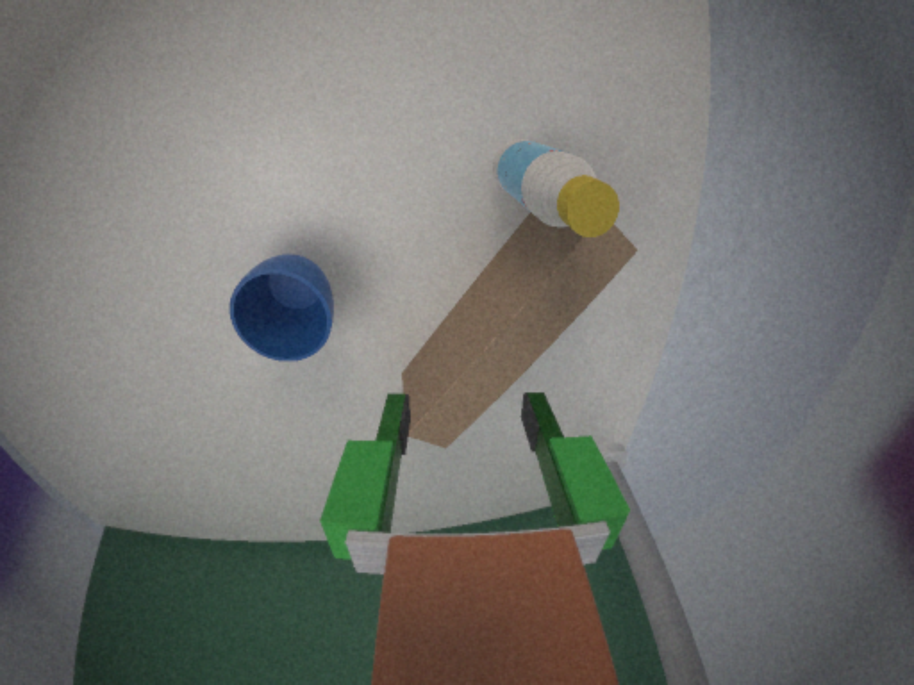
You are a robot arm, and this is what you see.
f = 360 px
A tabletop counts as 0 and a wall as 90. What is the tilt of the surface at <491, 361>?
1°
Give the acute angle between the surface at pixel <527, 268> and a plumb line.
0°
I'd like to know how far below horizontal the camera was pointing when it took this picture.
52°
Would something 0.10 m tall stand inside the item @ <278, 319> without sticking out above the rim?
No
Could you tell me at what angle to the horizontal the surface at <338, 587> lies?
90°
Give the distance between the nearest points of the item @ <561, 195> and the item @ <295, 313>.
0.14 m
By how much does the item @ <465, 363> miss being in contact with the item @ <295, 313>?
0.09 m
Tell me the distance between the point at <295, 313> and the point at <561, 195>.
0.24 m
